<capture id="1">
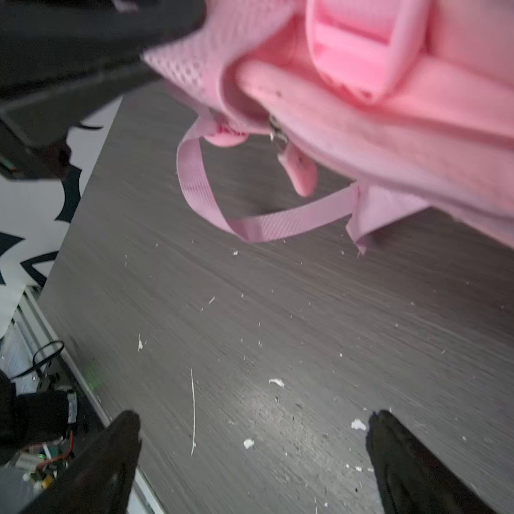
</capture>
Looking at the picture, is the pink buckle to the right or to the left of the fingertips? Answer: right
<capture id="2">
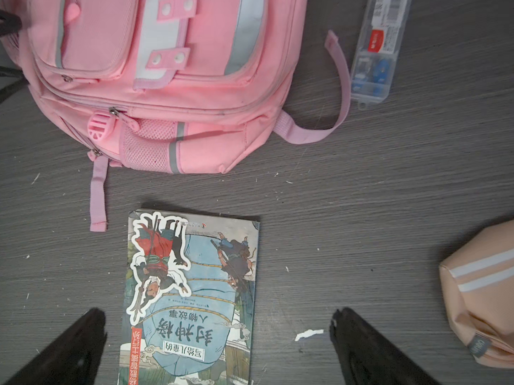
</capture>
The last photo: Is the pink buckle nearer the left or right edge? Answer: left
